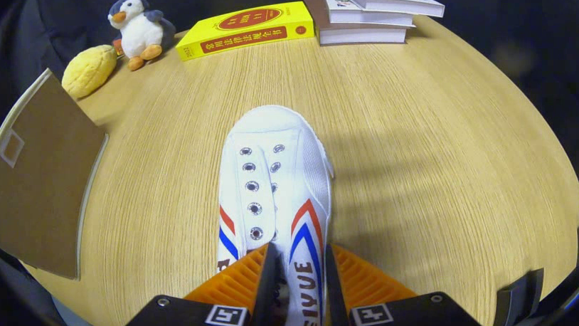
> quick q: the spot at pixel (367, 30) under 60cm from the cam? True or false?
True.
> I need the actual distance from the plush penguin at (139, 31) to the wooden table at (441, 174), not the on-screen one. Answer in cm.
62cm.
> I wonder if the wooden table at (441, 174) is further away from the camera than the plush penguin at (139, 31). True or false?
False.
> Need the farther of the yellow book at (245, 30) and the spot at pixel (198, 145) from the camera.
The yellow book at (245, 30).
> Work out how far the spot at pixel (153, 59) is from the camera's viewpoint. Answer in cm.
43cm.
